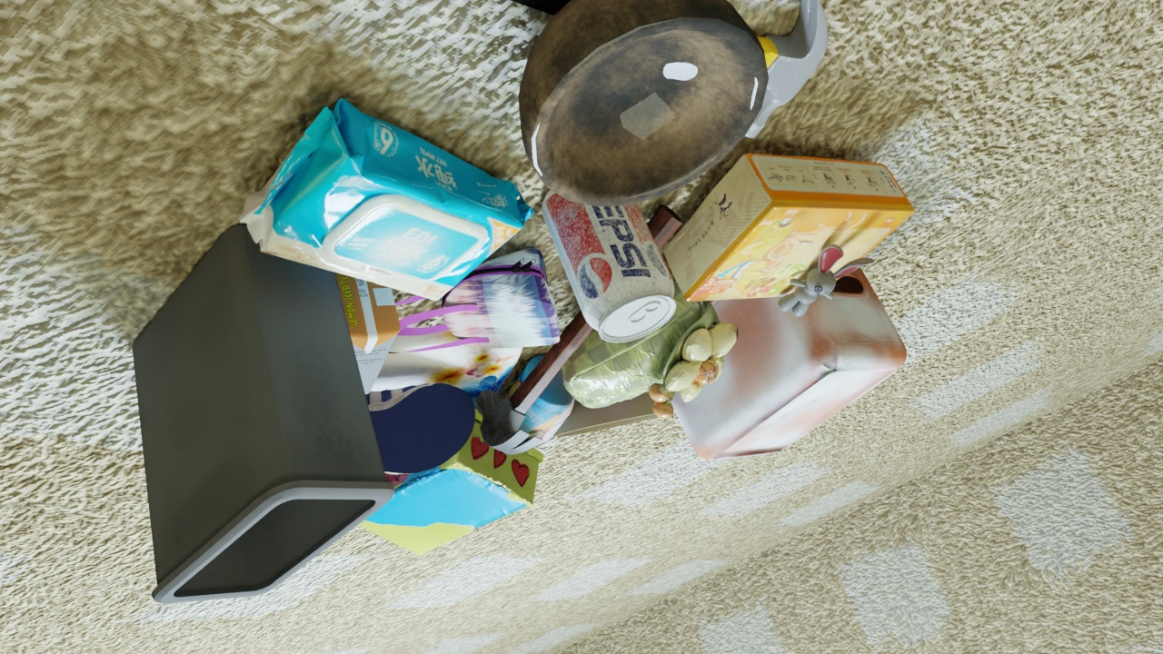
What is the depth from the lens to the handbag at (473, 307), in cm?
78.3
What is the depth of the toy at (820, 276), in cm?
81.7
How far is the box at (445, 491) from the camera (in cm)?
99.1
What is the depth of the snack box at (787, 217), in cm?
81.4
